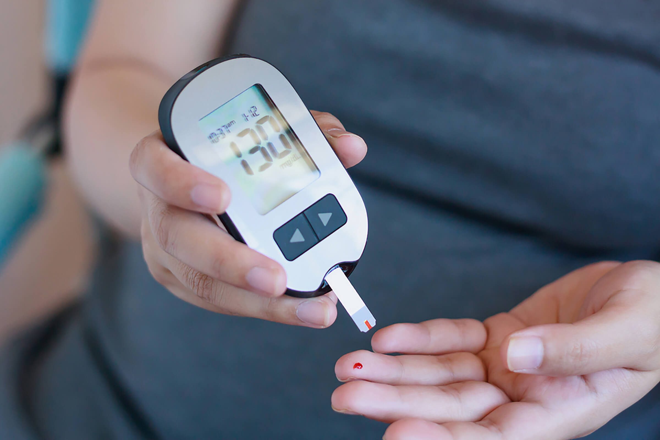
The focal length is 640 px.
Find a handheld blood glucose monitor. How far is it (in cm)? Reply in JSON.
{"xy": [271, 173], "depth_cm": 23.1}
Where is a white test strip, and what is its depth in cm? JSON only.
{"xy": [350, 299], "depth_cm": 23.2}
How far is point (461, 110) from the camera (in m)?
0.31
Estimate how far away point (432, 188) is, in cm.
33.9
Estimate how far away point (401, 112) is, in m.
0.32
